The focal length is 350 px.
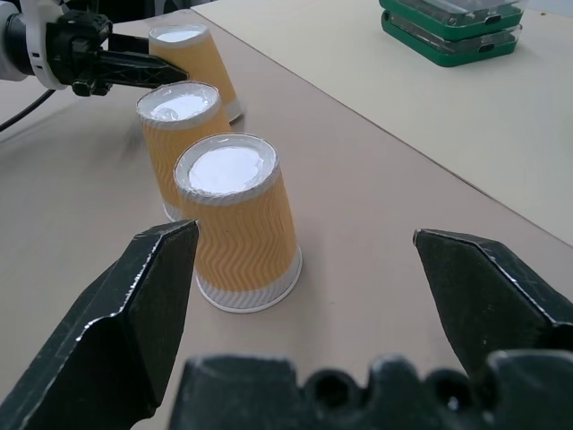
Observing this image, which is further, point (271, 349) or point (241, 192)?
point (271, 349)

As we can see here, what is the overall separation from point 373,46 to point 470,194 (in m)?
0.31

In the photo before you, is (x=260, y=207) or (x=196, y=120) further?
(x=196, y=120)

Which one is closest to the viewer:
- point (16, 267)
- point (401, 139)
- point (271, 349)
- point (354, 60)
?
point (271, 349)

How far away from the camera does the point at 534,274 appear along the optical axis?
68 mm

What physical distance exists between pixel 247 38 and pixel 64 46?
0.32m

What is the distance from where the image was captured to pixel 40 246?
0.26 metres

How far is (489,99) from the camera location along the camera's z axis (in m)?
0.36

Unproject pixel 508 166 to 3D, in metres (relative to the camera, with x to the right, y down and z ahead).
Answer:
(0.184, -0.038, 0.288)

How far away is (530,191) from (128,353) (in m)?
0.30

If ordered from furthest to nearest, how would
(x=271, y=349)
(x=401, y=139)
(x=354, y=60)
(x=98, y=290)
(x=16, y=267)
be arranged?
1. (x=354, y=60)
2. (x=401, y=139)
3. (x=16, y=267)
4. (x=271, y=349)
5. (x=98, y=290)

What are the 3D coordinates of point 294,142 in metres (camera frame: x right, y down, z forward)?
(0.011, -0.065, 0.334)

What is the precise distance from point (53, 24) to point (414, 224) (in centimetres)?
31.5

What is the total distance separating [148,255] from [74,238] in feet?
0.76

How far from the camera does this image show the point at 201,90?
9.24 inches

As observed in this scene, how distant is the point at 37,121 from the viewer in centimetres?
38.8

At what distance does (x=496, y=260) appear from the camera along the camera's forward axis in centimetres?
7.2

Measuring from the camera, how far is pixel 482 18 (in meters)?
0.40

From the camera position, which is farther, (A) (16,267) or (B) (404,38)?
(B) (404,38)

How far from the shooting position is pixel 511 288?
6.6 centimetres

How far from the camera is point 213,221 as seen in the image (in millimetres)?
167

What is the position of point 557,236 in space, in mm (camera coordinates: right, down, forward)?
(182, 16, 234)

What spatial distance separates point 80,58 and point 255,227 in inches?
8.83
